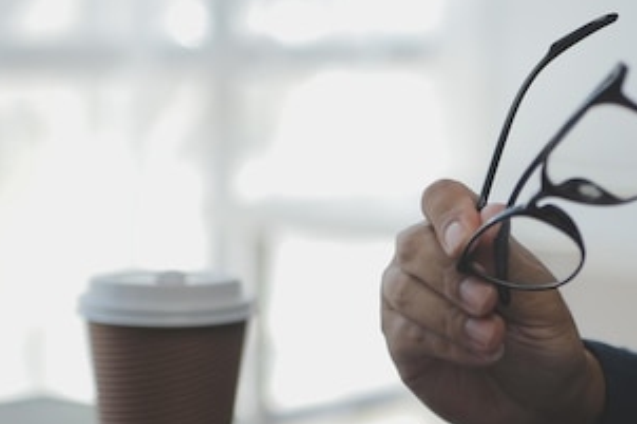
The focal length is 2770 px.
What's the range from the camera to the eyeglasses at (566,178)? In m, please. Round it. 1.2 m
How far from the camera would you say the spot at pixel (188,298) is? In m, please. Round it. 1.5 m
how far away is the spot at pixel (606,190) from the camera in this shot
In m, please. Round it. 1.2 m
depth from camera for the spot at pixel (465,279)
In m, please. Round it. 1.3 m
